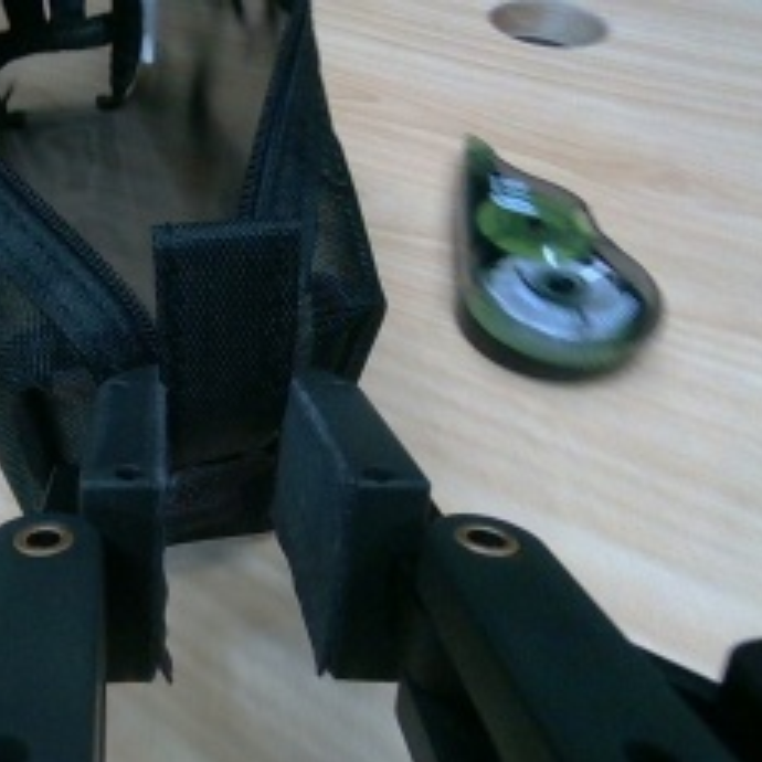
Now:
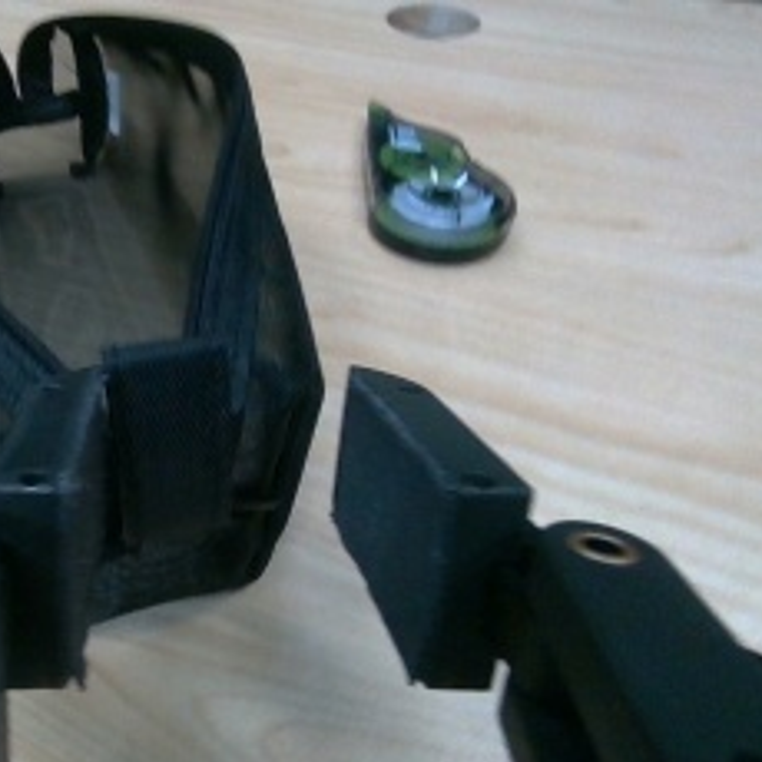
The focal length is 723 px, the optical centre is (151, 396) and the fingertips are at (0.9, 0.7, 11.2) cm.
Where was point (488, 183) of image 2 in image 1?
[625, 275]
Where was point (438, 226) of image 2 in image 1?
[555, 334]
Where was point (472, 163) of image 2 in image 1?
[602, 240]
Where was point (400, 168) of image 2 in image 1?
[505, 239]
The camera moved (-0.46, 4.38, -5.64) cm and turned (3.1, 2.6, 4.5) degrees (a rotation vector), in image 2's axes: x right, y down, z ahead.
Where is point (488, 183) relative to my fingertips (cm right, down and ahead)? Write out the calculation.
Match in image 1: (625, 275)
Lens distortion: small
With the camera's turn undone = (625, 275) rotated by (-3.1, -2.6, -4.5) degrees = (567, 284)
Parallax in y = 284 - 183 = 101 px
Pixels from centre = 284 - 396 = -112 px
Depth = (focal length × move down - pixels from centre × move ahead) / parallax = (723 × 4.38 - (-112) × (-5.64)) / 101 = (3166.74 - 631.68) / 101 = 2535.06 / 101 = 25.1 cm
Right of the camera = (x - centre x) × depth / focal length = (488 - 151) × 25.1 / 723 = 11.7 cm
Down from the camera = (y - centre y) × depth / focal length = (183 - 396) × 25.1 / 723 = -7.4 cm
From the fingertips = (right, down, depth) - fingertips = (11.7, -7.4, 25.1) - (0.9, 0.7, 11.2) = (10.8, -8.1, 13.9) cm
Is that point where the fingertips would close? no
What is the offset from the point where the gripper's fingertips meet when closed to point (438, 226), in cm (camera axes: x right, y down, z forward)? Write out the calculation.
Match in image 1: (555, 334)
Lens distortion: small
With the camera's turn undone = (555, 334) rotated by (-3.1, -2.6, -4.5) degrees = (507, 345)
Parallax in y = 345 - 226 = 119 px
Pixels from centre = 345 - 396 = -51 px
Depth = (focal length × move down - pixels from centre × move ahead) / parallax = (723 × 4.38 - (-51) × (-5.64)) / 119 = (3166.74 - 287.64) / 119 = 2879.1 / 119 = 24.2 cm
Right of the camera = (x - centre x) × depth / focal length = (438 - 151) × 24.2 / 723 = 9.6 cm
Down from the camera = (y - centre y) × depth / focal length = (226 - 396) × 24.2 / 723 = -5.7 cm
From the fingertips = (right, down, depth) - fingertips = (9.6, -5.7, 24.2) - (0.9, 0.7, 11.2) = (8.7, -6.4, 13.0) cm
Is that point where the fingertips would close? no
